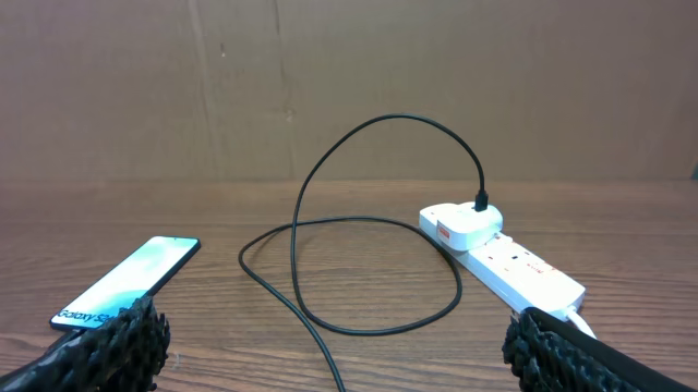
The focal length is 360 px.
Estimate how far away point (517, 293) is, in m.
0.331
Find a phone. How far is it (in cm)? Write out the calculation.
Pixel: (142, 273)
Opposite edges: (73, 329), (187, 238)
Span in pixels = √((187 - 73)² + (329 - 238)²) = 146 px
Real span ≈ 15.7 cm
Depth = focal length · real span / span in pixels = 360 · 15.7 / 146 = 38.7 cm
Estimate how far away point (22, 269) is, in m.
0.443
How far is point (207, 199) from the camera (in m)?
0.598
